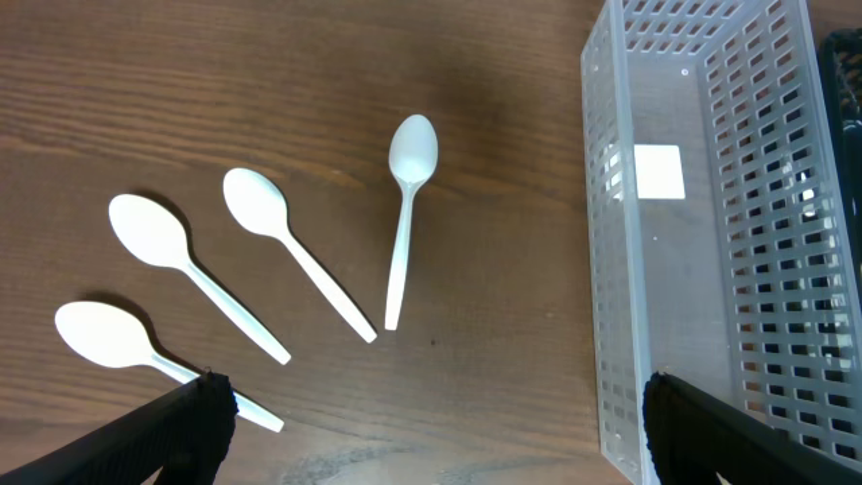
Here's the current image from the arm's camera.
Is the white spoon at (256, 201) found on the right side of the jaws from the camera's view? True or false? False
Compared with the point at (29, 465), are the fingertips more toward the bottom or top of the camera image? Top
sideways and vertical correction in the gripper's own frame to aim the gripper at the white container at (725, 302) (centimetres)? 22.3 centimetres right / 11.4 centimetres down
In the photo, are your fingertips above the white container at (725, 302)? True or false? False
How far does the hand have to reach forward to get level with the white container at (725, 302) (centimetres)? 20.8 centimetres
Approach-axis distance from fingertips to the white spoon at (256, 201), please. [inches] 9.3 inches
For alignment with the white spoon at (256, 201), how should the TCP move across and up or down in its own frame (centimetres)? 13.2 centimetres left / 4.3 centimetres down
